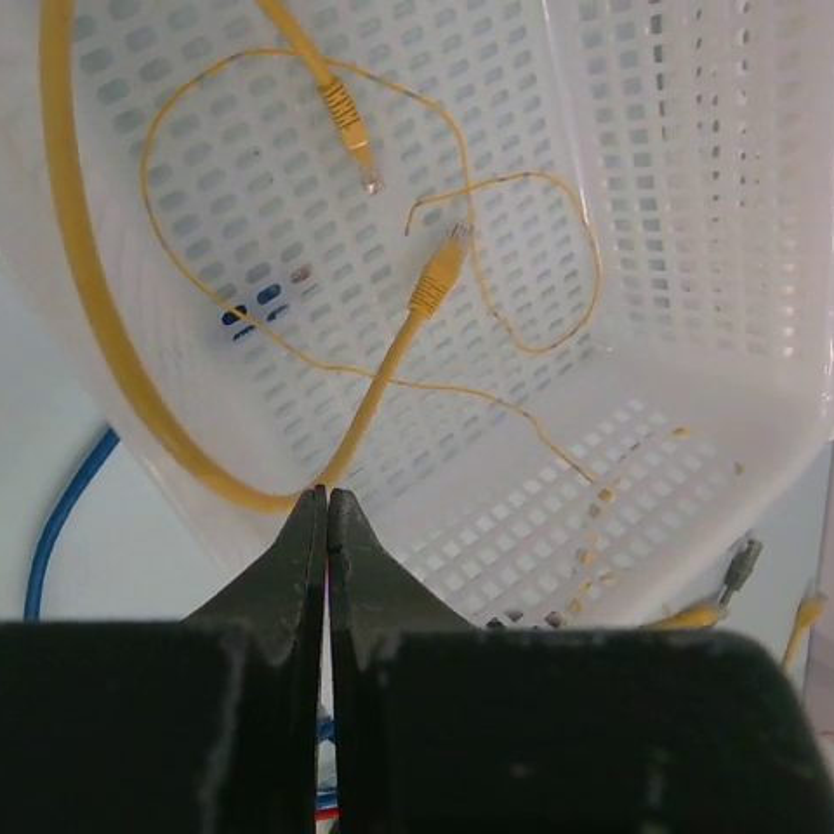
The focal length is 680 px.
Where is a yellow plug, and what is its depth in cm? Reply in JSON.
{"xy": [442, 270], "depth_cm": 29.1}
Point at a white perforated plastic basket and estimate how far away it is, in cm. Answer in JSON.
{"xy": [704, 122], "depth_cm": 26.7}
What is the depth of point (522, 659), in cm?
3.3
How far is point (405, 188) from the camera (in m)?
0.275
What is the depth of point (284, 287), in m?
0.268
